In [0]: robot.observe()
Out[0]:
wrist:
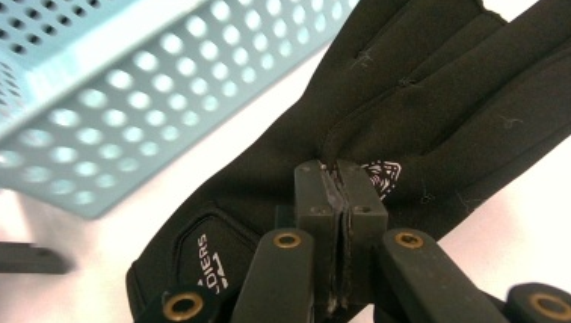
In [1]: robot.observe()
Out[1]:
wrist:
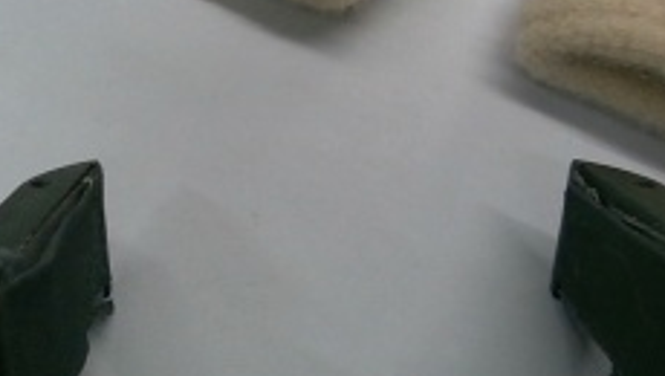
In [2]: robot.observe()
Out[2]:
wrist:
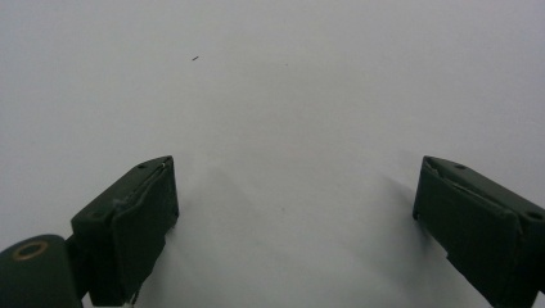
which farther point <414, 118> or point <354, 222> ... Point <414, 118>
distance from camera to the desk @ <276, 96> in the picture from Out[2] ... 5 inches
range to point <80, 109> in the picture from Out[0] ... 6 inches
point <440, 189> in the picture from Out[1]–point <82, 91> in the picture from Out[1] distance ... 3 inches
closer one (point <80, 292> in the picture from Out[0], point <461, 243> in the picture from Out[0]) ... Point <461, 243> in the picture from Out[0]
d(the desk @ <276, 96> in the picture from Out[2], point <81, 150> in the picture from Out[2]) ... 3 inches
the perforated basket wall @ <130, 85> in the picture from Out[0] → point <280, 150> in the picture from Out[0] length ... 3 inches
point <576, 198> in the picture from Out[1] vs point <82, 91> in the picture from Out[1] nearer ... Point <576, 198> in the picture from Out[1]
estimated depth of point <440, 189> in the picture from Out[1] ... 5 inches
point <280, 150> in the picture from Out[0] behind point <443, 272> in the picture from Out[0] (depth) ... 3 inches
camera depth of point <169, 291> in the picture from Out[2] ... 4 inches
